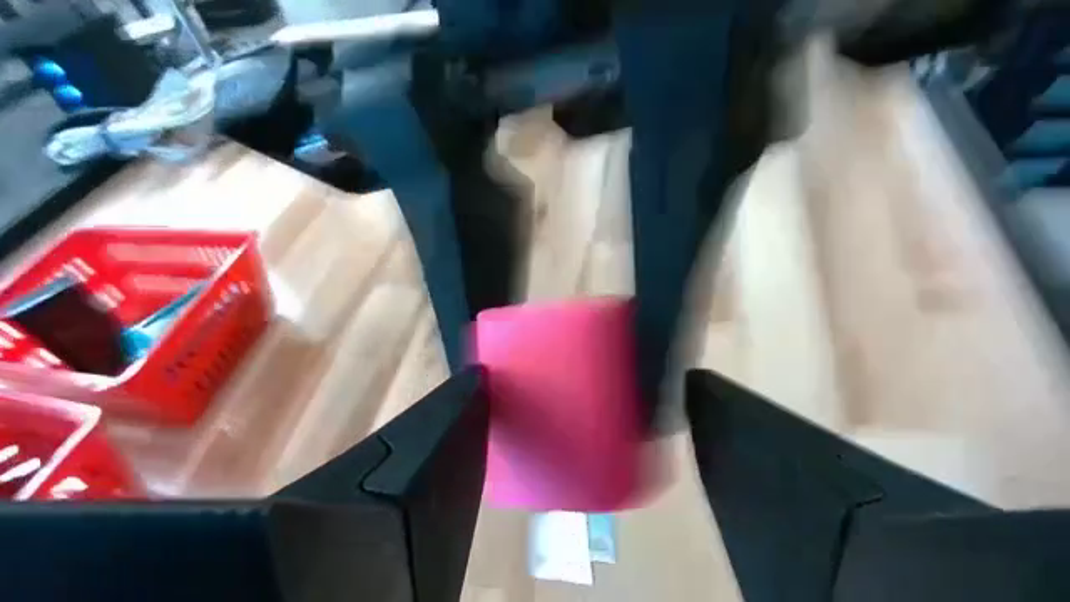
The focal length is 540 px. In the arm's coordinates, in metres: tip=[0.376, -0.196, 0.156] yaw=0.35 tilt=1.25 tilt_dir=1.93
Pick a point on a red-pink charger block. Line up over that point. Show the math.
Red-pink charger block: pixel (555, 350)
Going straight down, the gripper lands at: (588, 399)
Error right in the picture ≈ -0.007 m
Error up in the picture ≈ 0.001 m
Picture right, in the arm's axes = (cos(yaw), sin(yaw)) = (cos(0.35), sin(0.35)) = (0.939, 0.343)
Picture up, in the arm's axes = (-sin(yaw), cos(yaw)) = (-0.343, 0.939)
Move = error right · picture right + error up · picture up = -0.007 · (0.939, 0.343) + 0.001 · (-0.343, 0.939) = (-0.007, -0.001) m
Goal = tip + move = (0.376, -0.196) + (-0.007, -0.001) = (0.369, -0.197) m
Length of the move = √((-0.007)² + (-0.001)²) = 0.007 m
Lined up before moving (within 0.02 m)? 0.007 < 0.02, so yes
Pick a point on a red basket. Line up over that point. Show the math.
Red basket: pixel (139, 266)
Going straight down, the gripper lands at: (588, 399)
Error right in the picture ≈ -0.295 m
Error up in the picture ≈ 0.235 m
Picture right, in the arm's axes = (cos(yaw), sin(yaw)) = (cos(0.35), sin(0.35)) = (0.939, 0.343)
Picture up, in the arm's axes = (-sin(yaw), cos(yaw)) = (-0.343, 0.939)
Move = error right · picture right + error up · picture up = -0.295 · (0.939, 0.343) + 0.235 · (-0.343, 0.939) = (-0.358, 0.119) m
Goal = tip + move = (0.376, -0.196) + (-0.358, 0.119) = (0.018, -0.077) m
Length of the move = √((-0.358)² + 0.119²) = 0.377 m
Lined up before moving (within 0.02 m)? 0.377 ≥ 0.02, so no
